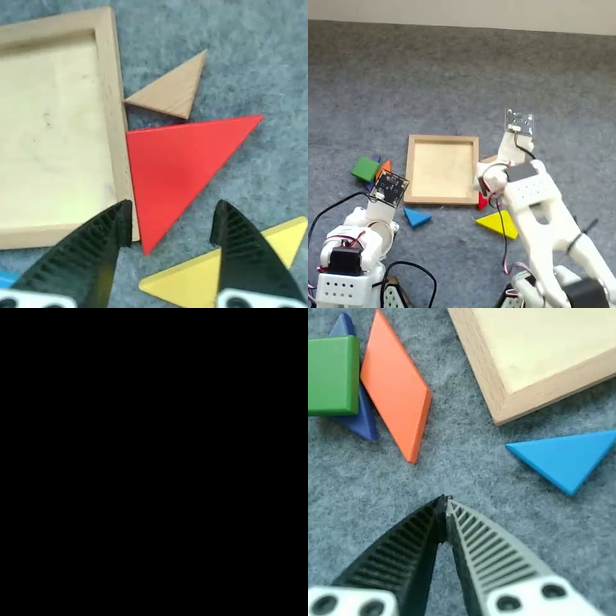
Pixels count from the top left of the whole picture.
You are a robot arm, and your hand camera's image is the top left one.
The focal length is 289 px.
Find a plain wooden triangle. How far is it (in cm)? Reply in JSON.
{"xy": [172, 90], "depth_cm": 14.2}
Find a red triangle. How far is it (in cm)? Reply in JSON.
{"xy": [178, 157], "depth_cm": 14.3}
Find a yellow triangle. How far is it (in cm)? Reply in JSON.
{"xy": [191, 282], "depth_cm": 15.2}
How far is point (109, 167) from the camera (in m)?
0.15
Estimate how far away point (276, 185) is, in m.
0.14
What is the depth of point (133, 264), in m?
0.16
